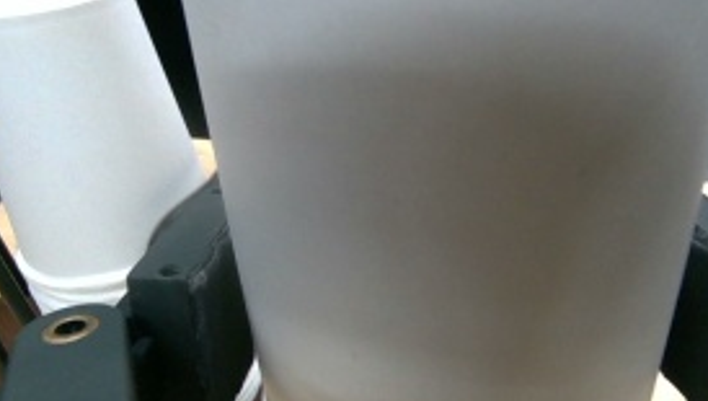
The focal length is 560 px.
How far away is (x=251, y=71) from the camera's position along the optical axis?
0.165ft

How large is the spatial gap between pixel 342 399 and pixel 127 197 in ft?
0.49

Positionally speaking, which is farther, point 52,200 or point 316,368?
point 52,200

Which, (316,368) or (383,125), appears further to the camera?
(316,368)

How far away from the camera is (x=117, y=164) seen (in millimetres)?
188

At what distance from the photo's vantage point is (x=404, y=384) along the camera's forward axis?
0.06m

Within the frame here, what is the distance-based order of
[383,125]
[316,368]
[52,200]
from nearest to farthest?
1. [383,125]
2. [316,368]
3. [52,200]

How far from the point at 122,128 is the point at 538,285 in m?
0.16

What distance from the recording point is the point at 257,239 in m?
0.06

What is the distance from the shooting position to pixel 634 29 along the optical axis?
0.136ft

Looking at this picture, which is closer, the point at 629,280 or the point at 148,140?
the point at 629,280

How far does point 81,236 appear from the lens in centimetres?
19.4

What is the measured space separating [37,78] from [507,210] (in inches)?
6.51

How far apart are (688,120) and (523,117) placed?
0.02 metres

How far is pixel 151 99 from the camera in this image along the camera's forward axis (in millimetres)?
193

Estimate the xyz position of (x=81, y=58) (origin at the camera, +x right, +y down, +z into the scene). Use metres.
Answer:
(-0.081, -0.042, 0.172)

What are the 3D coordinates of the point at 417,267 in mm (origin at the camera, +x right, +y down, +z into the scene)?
(6, 6, 53)

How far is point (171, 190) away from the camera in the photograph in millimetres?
203

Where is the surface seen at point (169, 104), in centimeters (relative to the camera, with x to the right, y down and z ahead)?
(-6.4, -3.4, 20.2)

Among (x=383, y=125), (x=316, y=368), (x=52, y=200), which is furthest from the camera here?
(x=52, y=200)

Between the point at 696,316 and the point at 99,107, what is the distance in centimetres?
17.0

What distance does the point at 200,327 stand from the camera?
7.1cm

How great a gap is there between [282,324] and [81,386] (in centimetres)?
2.1
